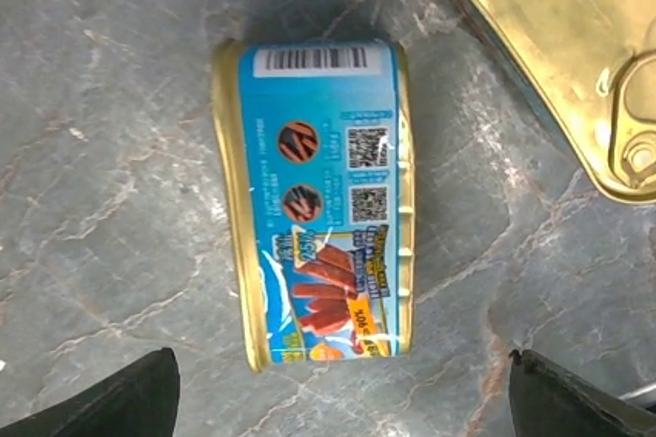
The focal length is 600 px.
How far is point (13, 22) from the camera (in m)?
0.19
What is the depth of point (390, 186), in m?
0.16
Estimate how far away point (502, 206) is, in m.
0.22
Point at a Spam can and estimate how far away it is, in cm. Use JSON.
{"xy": [313, 119], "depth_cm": 15.2}
